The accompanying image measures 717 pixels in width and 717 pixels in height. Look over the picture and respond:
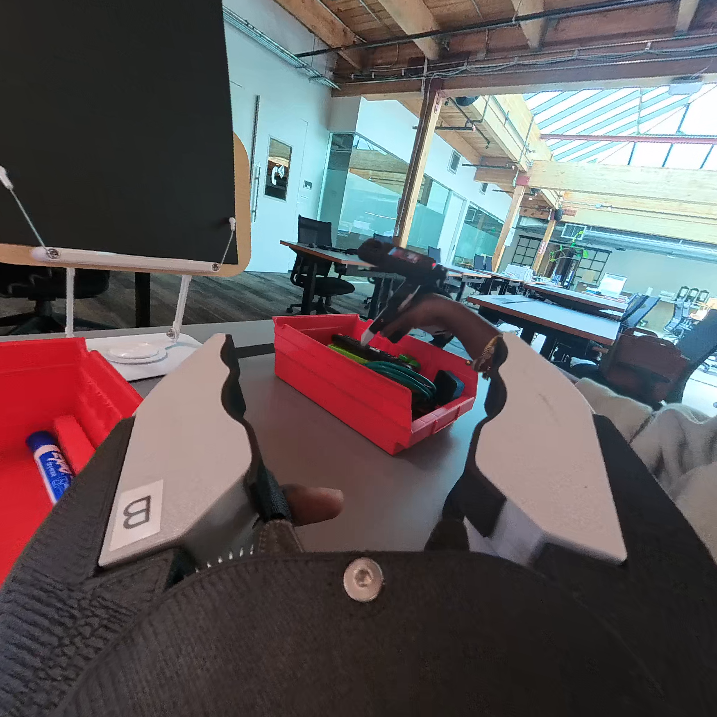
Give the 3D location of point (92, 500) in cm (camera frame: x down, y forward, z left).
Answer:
(2.8, 6.6, 5.2)

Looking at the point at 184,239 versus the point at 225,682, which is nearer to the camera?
the point at 225,682

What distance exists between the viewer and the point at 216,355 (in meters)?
0.108

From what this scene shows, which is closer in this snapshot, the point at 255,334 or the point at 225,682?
the point at 225,682

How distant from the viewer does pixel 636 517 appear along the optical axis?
60 millimetres

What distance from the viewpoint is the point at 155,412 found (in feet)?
0.284

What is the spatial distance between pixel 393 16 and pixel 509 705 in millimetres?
4965

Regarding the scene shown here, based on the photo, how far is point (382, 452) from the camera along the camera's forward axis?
0.434 m

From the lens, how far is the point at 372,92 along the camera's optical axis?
4803 mm

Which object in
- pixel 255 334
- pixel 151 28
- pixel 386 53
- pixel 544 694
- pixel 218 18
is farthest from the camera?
pixel 386 53

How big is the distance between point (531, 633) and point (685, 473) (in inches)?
15.94

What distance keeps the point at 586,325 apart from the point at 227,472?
6.910 feet

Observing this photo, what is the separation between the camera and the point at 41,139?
14.72 inches

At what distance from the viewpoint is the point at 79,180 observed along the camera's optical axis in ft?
1.316

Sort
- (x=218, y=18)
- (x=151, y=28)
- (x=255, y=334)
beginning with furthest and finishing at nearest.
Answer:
(x=255, y=334), (x=218, y=18), (x=151, y=28)

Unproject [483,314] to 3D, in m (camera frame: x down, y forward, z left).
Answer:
(-0.272, 2.009, -0.774)

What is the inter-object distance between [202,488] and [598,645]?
0.068 meters

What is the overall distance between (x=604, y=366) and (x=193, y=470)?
7.684ft

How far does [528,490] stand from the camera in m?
0.065

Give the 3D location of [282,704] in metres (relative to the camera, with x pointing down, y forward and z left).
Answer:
(0.040, 0.040, 0.009)

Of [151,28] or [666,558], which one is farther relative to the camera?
[151,28]

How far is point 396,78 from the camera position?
4490mm

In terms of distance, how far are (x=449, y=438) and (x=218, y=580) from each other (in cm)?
48.8
